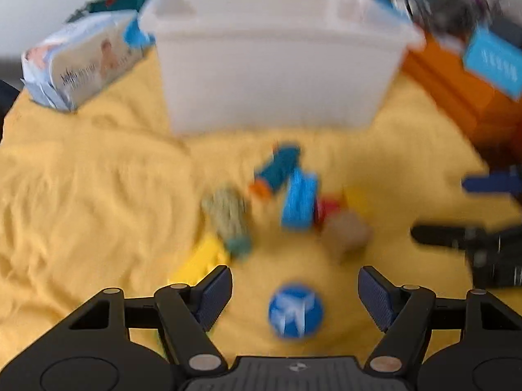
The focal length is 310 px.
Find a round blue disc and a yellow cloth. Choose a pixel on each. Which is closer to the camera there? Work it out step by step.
Round blue disc: pixel (295, 306), depth ≈ 20.7 cm
Yellow cloth: pixel (88, 199), depth ≈ 23.2 cm
Comparison: 20.7 < 23.2
Answer: round blue disc
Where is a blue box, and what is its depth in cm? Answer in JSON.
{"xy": [508, 67], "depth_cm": 31.6}
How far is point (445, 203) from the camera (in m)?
0.302
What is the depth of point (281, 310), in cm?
20.3
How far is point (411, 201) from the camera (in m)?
0.296
